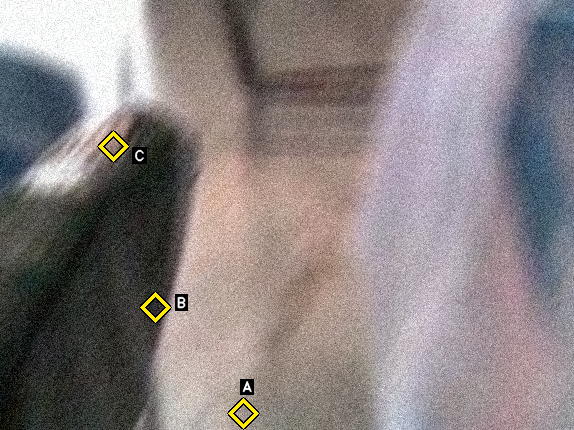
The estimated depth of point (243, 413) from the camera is 1112 millimeters.
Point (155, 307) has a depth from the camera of 93 millimeters.
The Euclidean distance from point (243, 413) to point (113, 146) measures 1053 millimeters.
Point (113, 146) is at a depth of 87 millimeters.
